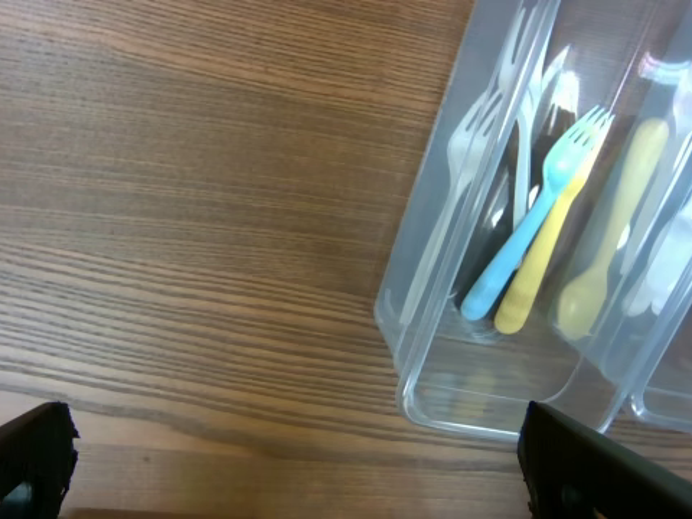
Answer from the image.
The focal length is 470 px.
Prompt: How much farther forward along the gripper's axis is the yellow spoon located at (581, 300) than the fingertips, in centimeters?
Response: 23.0 centimeters.

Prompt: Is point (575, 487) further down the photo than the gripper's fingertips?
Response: Yes.

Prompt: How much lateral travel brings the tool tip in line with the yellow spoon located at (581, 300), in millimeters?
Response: Right by 212 millimeters.

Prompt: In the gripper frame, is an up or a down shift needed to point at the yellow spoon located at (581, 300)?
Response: Down.

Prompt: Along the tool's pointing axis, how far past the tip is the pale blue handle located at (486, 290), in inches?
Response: 8.7 inches.

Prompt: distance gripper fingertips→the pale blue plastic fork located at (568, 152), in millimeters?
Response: 302 millimeters.

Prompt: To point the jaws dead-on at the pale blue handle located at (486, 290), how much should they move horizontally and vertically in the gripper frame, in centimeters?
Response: Right by 13.4 centimeters; down by 9.4 centimeters.

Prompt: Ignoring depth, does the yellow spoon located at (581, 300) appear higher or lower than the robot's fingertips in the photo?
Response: Higher.

